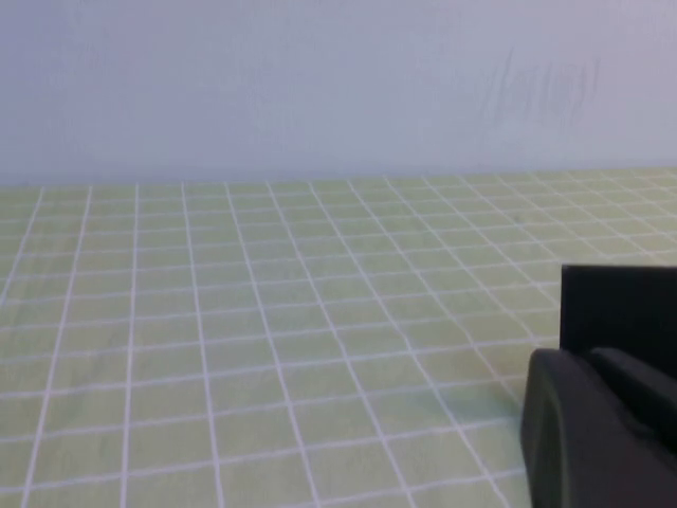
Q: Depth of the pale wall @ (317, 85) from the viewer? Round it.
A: 76 centimetres
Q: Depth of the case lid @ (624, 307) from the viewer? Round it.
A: 38 centimetres
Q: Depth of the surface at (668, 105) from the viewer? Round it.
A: 85 centimetres
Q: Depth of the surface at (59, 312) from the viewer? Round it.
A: 53 centimetres
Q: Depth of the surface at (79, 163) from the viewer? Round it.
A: 76 centimetres
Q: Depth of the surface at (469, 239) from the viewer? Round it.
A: 68 centimetres
